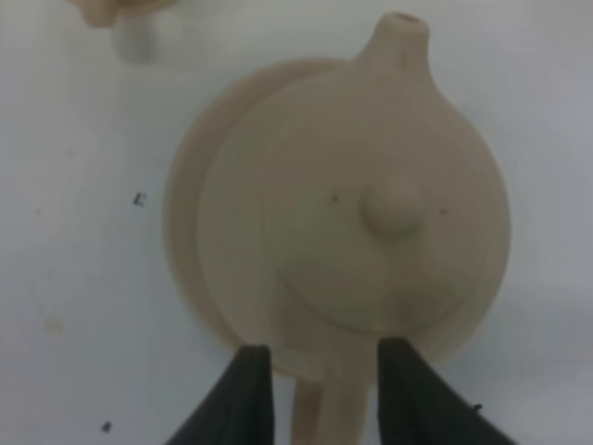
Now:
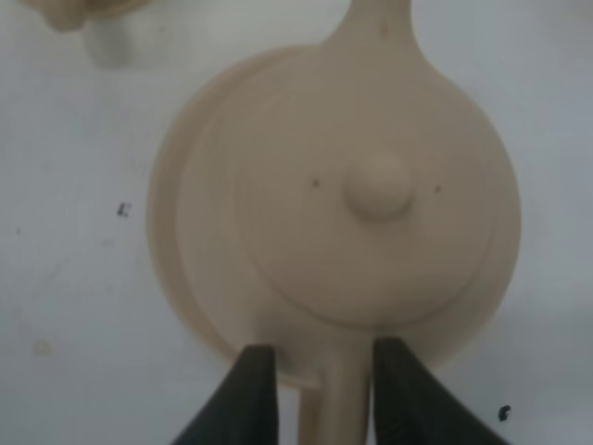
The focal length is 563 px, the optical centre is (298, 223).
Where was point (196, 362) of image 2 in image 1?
[199, 348]
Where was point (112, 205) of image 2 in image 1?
[128, 194]
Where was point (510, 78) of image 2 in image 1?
[512, 102]
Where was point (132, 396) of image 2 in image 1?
[136, 376]
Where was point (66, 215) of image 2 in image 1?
[84, 201]
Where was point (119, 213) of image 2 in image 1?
[135, 202]
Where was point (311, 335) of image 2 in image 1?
[319, 334]
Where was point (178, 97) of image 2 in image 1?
[198, 96]
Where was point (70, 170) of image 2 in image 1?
[91, 158]
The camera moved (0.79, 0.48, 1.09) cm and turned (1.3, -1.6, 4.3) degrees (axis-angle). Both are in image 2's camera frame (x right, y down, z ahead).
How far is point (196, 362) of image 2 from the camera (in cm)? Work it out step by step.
Match in image 1: (199, 348)
Lens distortion: small
Without the rotation = (199, 348) rotated by (-1.3, 1.6, -4.3) degrees = (225, 367)
Disparity in x = 225 - 196 = 29 px
Pixels from centre = 225 - 298 = -73 px
Depth = (focal length * move right - pixels from centre * move ahead) / disparity = (563 * 0.79 - (-73) * 1.09) / 29 = (444.77 - (-79.57)) / 29 = 524.34 / 29 = 18.1 cm
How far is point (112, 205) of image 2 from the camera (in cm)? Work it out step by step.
Match in image 1: (128, 194)
Lens distortion: small
Without the rotation = (128, 194) rotated by (-1.3, 1.6, -4.3) degrees = (144, 219)
Disparity in x = 144 - 112 = 32 px
Pixels from centre = 144 - 298 = -154 px
Depth = (focal length * move right - pixels from centre * move ahead) / disparity = (563 * 0.79 - (-154) * 1.09) / 32 = (444.77 - (-167.86)) / 32 = 612.63 / 32 = 19.1 cm
